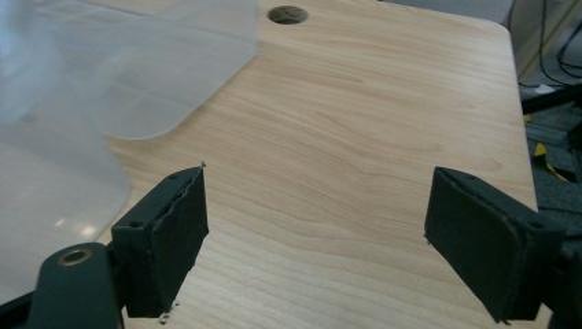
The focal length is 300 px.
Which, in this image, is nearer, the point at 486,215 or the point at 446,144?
the point at 486,215

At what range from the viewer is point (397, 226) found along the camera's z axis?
0.603 ft

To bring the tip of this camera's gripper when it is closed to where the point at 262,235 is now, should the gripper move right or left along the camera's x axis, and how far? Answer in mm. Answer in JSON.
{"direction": "left", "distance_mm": 25}

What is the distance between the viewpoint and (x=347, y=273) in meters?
0.17

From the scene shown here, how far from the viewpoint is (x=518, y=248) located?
65 mm

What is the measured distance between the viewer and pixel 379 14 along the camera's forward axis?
14.67 inches

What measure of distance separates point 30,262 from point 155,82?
169 mm

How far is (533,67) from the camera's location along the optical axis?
1.19m

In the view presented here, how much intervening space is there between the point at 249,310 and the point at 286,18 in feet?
1.08

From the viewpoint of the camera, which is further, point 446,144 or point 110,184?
point 446,144

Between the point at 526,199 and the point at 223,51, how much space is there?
0.29 meters

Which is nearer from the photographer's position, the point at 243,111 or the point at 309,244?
the point at 309,244

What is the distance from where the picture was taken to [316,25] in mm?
350

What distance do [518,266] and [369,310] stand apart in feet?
0.34

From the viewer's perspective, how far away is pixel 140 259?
6.5 centimetres

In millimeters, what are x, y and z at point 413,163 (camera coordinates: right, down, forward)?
(90, 0, 216)

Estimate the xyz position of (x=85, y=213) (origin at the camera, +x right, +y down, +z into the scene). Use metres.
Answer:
(-0.120, 0.029, 0.174)

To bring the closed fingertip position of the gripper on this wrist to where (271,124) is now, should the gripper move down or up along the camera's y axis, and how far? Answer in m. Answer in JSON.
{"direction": "up", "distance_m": 0.039}

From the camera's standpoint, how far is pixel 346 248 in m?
0.17

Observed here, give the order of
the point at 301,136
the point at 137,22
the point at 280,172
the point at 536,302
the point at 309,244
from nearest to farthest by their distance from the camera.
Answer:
the point at 536,302 < the point at 309,244 < the point at 280,172 < the point at 301,136 < the point at 137,22

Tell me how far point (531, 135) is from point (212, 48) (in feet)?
3.97

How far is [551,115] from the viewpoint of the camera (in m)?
1.13

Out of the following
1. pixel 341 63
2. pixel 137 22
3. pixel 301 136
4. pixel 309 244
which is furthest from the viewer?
pixel 137 22

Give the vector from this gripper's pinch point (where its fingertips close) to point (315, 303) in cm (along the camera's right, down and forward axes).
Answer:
(0.4, 6.6, 4.3)

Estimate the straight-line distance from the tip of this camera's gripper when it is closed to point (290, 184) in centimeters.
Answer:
9.1

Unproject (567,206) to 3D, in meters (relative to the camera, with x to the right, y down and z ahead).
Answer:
(0.819, 0.125, 0.876)

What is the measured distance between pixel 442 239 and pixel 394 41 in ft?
0.96
